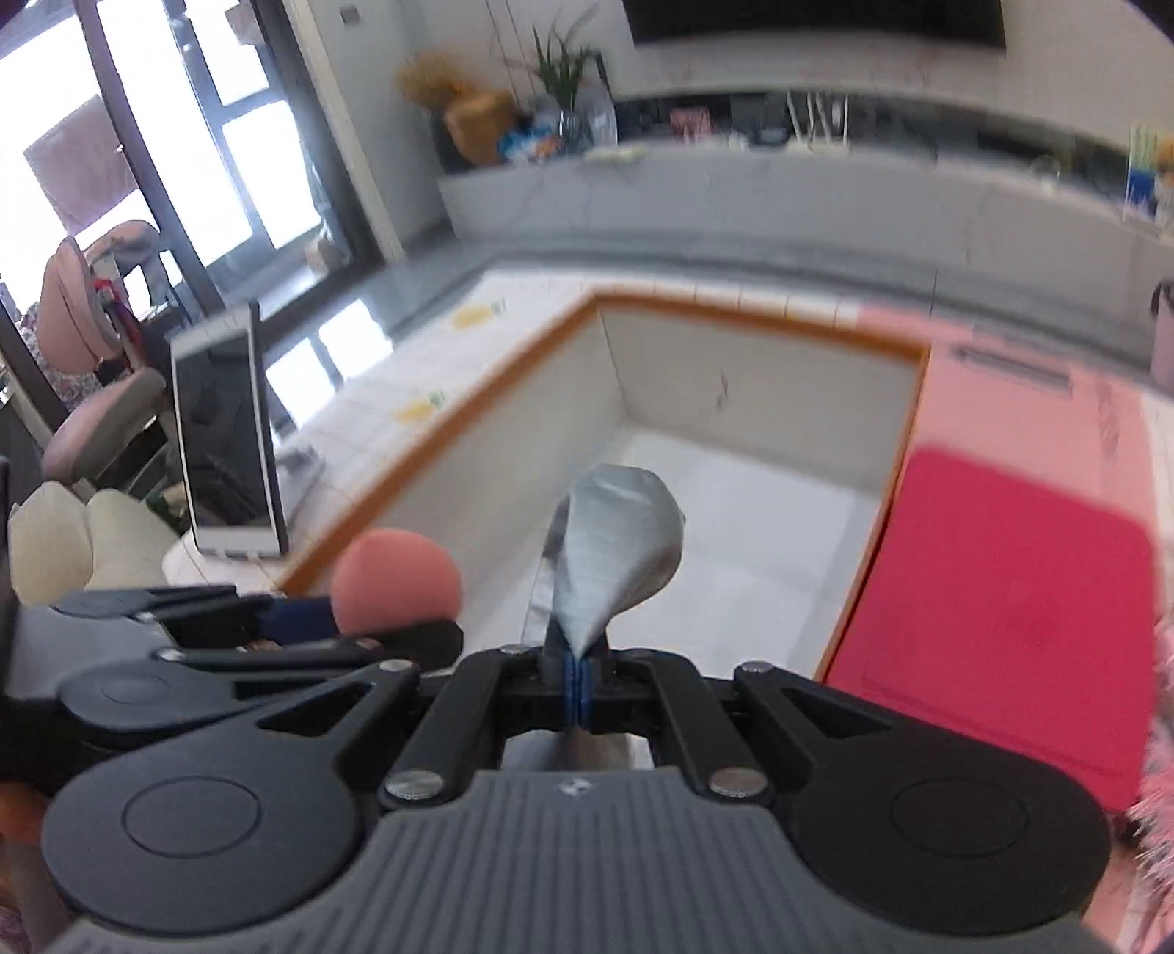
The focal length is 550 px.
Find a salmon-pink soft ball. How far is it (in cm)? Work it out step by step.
Position in the image: (393, 577)
Edges: (385, 529), (401, 626)
Size in pixels = sqrt((401 - 385)^2 + (626 - 529)^2) = 98 px
Actual size ≈ 3.5 cm
Depth = focal length * actual size / size in pixels = 550 * 3.5 / 98 = 19.6 cm
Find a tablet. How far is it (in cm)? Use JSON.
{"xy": [226, 439], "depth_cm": 38.2}
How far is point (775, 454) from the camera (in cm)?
33.5
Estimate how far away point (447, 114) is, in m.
1.79
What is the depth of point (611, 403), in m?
0.38
